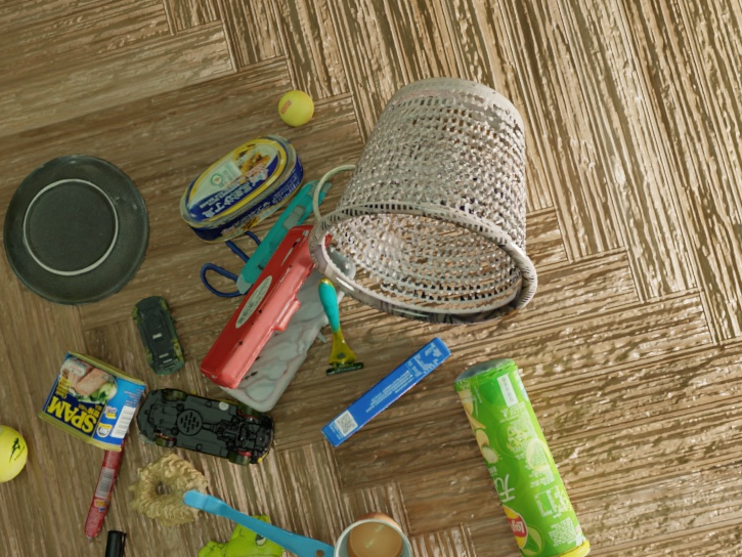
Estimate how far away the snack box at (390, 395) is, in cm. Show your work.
Edges: (326, 440), (446, 344)
Real span parallel to the image plane ~ 16.5 cm
Apparent span = sqrt((446 - 326)**2 + (440 - 344)**2) = 154 px
Focal length ~ 940 px
Distance from the camera = focal length * real span / apparent span = 940 * 16.5 / 154 = 100.7 cm
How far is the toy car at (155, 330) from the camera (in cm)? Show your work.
Edges: (146, 297), (171, 373)
Real span parallel to the image plane ~ 9.1 cm
Apparent span = sqrt((171 - 146)**2 + (373 - 297)**2) = 80 px
Distance from the camera = focal length * real span / apparent span = 940 * 9.1 / 80 = 106.9 cm
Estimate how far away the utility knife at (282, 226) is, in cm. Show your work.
Edges: (327, 181), (245, 293)
Real span parallel to the image plane ~ 15.7 cm
Apparent span = sqrt((327 - 245)**2 + (293 - 181)**2) = 139 px
Distance from the camera = focal length * real span / apparent span = 940 * 15.7 / 139 = 106.2 cm
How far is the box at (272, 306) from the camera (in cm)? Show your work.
Edges: (311, 225), (210, 380)
Real span parallel to the image plane ~ 20.3 cm
Apparent span = sqrt((311 - 210)**2 + (380 - 225)**2) = 185 px
Distance from the camera = focal length * real span / apparent span = 940 * 20.3 / 185 = 103.1 cm
